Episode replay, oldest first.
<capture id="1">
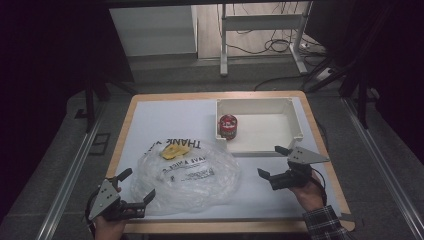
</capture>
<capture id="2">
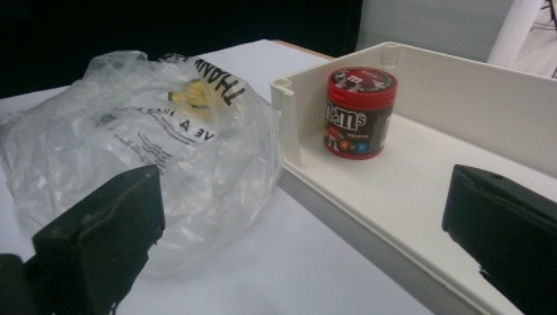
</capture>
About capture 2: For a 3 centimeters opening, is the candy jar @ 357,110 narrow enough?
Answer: nope
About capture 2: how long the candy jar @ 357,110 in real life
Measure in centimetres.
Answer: about 9.0 centimeters
